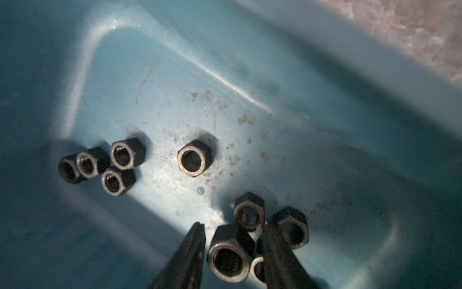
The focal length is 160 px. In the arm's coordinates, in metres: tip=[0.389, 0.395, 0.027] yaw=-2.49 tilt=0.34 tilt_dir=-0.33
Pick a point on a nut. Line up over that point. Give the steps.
Nut: at (228, 258)
Spot straight below the gripper: (232, 233)
Offset right in the picture: about -0.001 m
Offset up in the picture: about -0.013 m
Picture right, in the arm's axes = (cos(yaw), sin(yaw)) = (cos(-2.49), sin(-2.49)) = (-0.795, -0.606)
Picture up, in the arm's axes = (-sin(yaw), cos(yaw)) = (0.606, -0.795)
Move = offset right * picture right + offset up * picture up = -0.001 * (-0.795, -0.606) + (-0.013) * (0.606, -0.795) = (-0.007, 0.011) m
Target = tip + move = (0.389, 0.395) + (-0.007, 0.011) = (0.382, 0.406) m
Length of the move = sqrt((-0.007)^2 + 0.011^2) = 0.013 m
Lined up before moving (within 0.02 m)? 0.013 < 0.02, so yes
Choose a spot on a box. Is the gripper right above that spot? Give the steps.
Box: at (250, 82)
Spot straight below the gripper: (232, 233)
Offset right in the picture: about 0.008 m
Offset up in the picture: about 0.081 m
Picture right, in the arm's axes = (cos(yaw), sin(yaw)) = (cos(-2.49), sin(-2.49)) = (-0.795, -0.606)
Picture up, in the arm's axes = (-sin(yaw), cos(yaw)) = (0.606, -0.795)
Move = offset right * picture right + offset up * picture up = 0.008 * (-0.795, -0.606) + 0.081 * (0.606, -0.795) = (0.043, -0.069) m
Target = tip + move = (0.389, 0.395) + (0.043, -0.069) = (0.432, 0.326) m
Length of the move = sqrt(0.043^2 + (-0.069)^2) = 0.081 m
Lined up (within 0.02 m)? 0.081 >= 0.02, so no
